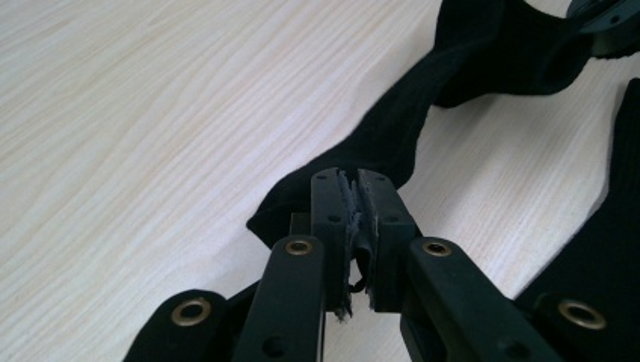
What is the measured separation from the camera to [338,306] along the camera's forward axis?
3.37 inches

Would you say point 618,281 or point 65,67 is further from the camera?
point 65,67

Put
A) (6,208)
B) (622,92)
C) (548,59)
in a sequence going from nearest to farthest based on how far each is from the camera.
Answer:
1. (548,59)
2. (6,208)
3. (622,92)

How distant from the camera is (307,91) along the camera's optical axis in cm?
22.3

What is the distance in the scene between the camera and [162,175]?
19.5 cm

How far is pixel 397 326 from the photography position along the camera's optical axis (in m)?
0.159

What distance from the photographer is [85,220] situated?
18.4 cm

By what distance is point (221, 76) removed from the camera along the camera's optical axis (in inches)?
9.02

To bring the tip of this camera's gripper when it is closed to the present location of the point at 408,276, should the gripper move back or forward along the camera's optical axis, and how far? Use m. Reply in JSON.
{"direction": "back", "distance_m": 0.034}

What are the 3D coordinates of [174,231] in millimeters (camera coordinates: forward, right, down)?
(181, -81, 28)

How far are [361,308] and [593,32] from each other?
15.6cm

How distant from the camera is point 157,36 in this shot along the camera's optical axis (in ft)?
0.810

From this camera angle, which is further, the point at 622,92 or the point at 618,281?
the point at 622,92

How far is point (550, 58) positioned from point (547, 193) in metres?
0.077

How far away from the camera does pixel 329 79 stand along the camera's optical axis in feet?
0.746

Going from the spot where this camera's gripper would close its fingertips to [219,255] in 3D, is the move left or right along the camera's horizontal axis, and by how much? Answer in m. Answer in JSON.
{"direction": "left", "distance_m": 0.063}

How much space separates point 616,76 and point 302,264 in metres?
0.279

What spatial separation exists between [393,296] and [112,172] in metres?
0.187

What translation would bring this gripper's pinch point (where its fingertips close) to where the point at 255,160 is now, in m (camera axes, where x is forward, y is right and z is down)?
(0.086, -0.049, -0.020)

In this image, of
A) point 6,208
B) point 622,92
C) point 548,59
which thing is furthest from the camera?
point 622,92

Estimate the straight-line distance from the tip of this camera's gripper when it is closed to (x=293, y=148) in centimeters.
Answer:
9.7

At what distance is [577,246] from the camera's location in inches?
6.82

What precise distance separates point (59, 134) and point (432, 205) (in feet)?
0.776

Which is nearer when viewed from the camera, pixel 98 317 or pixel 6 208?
pixel 98 317

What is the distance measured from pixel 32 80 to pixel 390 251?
0.917 ft

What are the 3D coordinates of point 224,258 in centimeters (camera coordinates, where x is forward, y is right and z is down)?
(17.4, -5.1, 4.1)

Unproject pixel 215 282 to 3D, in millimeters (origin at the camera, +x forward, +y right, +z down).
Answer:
(169, -54, 53)
